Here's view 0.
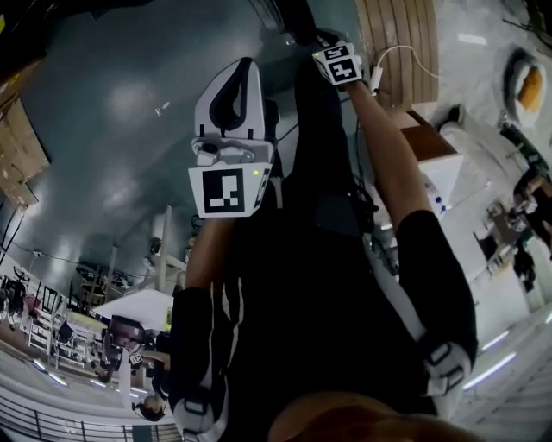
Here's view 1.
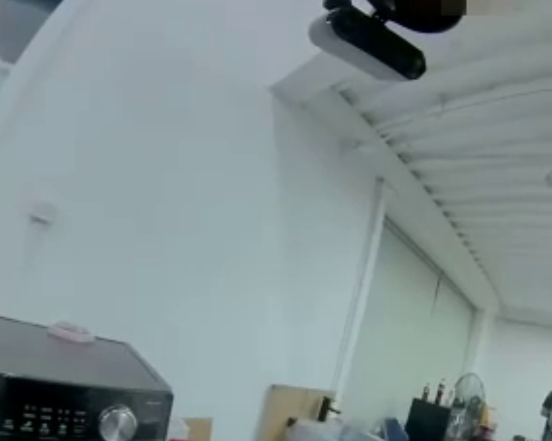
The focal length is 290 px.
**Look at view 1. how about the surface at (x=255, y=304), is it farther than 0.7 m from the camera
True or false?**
true

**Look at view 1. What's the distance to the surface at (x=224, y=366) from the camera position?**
1.3 m

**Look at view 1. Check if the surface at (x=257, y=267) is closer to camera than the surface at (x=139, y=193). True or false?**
false

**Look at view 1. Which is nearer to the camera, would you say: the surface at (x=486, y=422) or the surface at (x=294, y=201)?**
the surface at (x=294, y=201)

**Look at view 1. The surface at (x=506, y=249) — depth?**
2.8 m

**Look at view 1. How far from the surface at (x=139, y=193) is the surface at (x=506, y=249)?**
3.5 m

